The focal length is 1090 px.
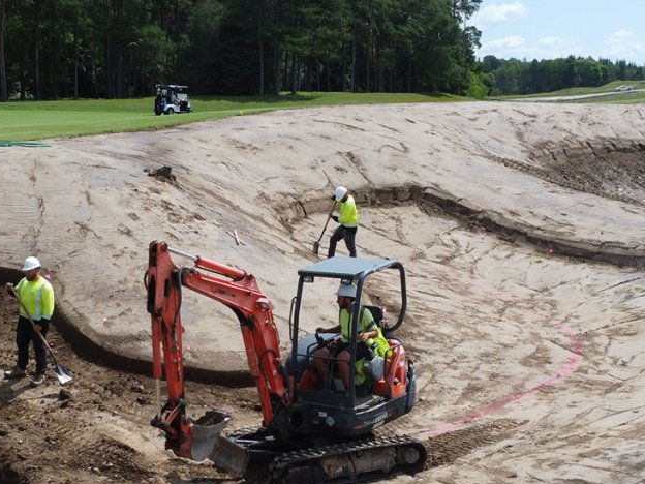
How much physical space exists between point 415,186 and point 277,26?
4463cm

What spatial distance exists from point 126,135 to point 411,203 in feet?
24.9

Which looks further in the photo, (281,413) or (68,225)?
(68,225)

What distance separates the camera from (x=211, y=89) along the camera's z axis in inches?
3137

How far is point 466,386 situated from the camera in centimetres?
1756

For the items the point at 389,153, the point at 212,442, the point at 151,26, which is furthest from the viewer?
the point at 151,26

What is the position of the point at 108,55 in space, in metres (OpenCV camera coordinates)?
(-15.25, -13.23, 77.81)

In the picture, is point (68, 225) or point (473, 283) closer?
point (68, 225)

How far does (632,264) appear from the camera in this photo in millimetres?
25563

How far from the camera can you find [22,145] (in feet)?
76.9

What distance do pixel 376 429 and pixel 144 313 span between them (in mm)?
4592

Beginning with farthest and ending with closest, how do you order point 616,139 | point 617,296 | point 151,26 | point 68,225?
point 151,26
point 616,139
point 617,296
point 68,225

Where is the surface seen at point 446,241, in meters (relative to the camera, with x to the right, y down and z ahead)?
(3.01, 0.01, 27.09)

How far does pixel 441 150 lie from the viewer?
3290 cm

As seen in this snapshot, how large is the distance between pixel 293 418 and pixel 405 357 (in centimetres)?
197

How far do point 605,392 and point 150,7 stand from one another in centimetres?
6486

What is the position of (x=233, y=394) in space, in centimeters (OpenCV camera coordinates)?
(-133, 227, 1604)

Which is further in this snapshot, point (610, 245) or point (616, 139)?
point (616, 139)

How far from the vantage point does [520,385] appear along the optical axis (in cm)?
1780

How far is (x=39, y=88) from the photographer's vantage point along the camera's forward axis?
3021 inches

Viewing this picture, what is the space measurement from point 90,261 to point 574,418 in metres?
8.31

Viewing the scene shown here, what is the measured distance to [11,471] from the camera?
12.7m

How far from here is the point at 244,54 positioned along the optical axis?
78.1m
